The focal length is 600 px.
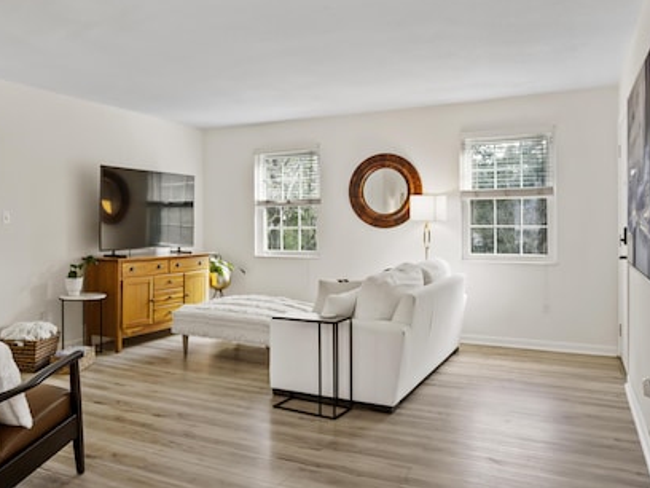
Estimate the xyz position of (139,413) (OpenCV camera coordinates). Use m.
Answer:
(-1.17, 1.07, 3.65)

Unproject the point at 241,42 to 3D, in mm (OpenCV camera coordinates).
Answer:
(-577, -1380, 4041)

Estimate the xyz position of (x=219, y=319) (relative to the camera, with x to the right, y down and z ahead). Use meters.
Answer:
(-0.90, 0.64, 4.99)

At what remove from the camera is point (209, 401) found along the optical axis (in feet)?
13.0

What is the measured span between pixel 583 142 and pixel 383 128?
195 centimetres

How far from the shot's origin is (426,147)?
21.0 ft

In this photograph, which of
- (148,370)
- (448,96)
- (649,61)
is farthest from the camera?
(448,96)

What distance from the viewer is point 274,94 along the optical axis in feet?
18.6

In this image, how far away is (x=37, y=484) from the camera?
8.50 ft

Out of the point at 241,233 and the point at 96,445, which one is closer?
the point at 96,445

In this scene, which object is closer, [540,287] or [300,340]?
[300,340]

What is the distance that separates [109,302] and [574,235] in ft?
14.5

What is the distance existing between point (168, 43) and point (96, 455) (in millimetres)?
2678

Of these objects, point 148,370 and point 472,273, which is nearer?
point 148,370

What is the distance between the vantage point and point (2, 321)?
4809mm

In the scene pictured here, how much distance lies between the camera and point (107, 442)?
3.13 metres

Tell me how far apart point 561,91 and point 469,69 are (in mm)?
1398

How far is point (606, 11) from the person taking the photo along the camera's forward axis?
3.73 metres

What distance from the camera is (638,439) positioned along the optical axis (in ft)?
11.4

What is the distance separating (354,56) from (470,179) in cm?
229

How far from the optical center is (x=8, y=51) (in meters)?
4.04

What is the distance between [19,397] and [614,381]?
165 inches

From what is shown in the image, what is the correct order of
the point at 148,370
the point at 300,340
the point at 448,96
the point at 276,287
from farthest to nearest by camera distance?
the point at 276,287
the point at 448,96
the point at 148,370
the point at 300,340
